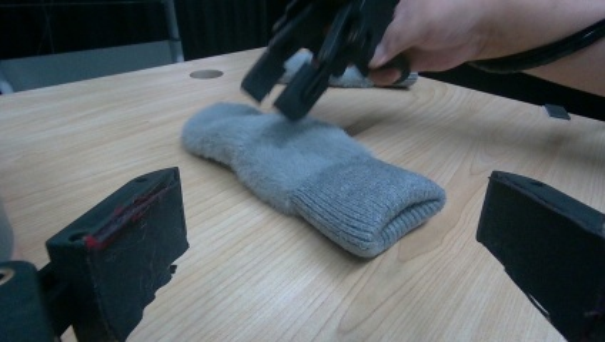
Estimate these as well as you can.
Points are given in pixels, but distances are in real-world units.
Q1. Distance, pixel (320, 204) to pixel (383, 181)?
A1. 4.0 cm

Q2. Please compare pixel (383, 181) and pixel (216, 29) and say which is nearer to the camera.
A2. The closer one is pixel (383, 181).

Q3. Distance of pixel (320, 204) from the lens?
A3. That's 18.4 cm.

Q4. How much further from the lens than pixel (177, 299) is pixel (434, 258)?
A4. That's about 2.9 cm.

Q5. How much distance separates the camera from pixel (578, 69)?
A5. 26.4 cm, roughly.

